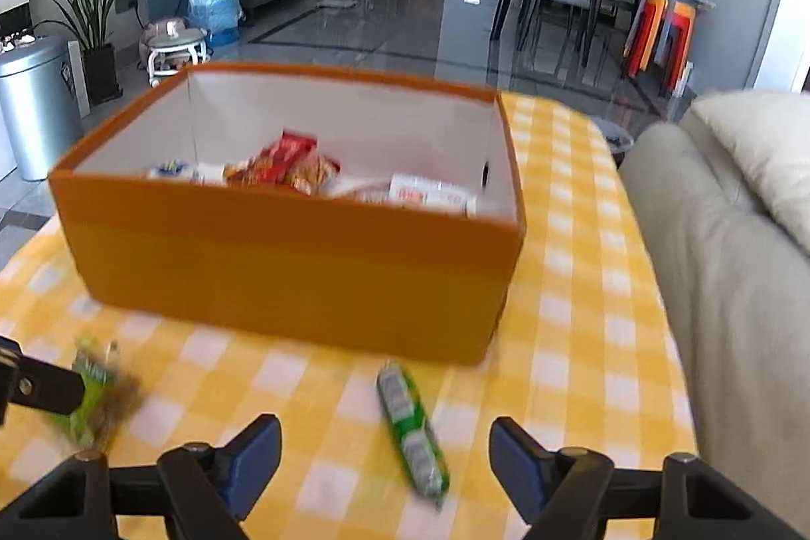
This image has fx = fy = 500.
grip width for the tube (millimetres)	22
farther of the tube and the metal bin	metal bin
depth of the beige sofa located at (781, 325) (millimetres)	418
